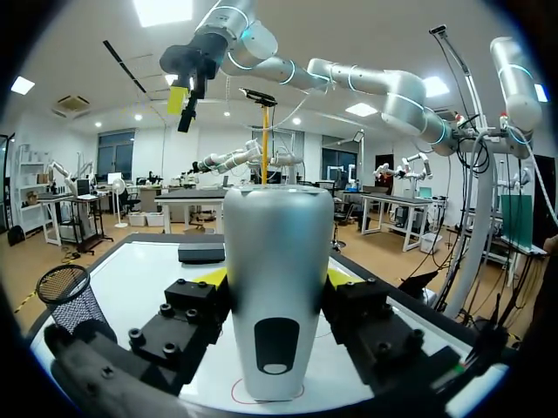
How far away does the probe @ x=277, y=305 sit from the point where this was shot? Depth: 7.7 cm.
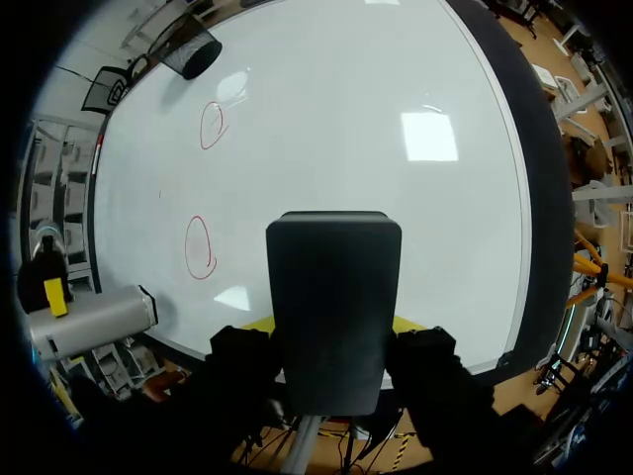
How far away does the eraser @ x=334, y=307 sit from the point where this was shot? Depth: 7.6 cm.
